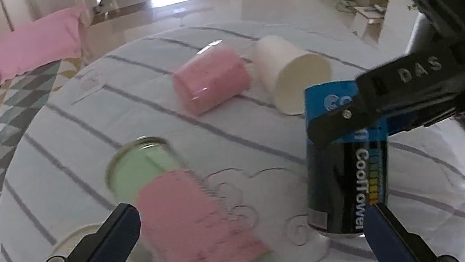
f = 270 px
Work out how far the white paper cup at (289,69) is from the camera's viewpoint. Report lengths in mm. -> 260 millimeters
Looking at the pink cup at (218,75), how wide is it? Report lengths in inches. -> 3.1 inches
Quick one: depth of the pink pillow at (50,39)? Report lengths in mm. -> 982 millimeters
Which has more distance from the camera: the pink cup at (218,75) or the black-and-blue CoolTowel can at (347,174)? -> the pink cup
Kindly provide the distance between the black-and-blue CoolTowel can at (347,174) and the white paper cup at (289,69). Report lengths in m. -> 0.136 meters
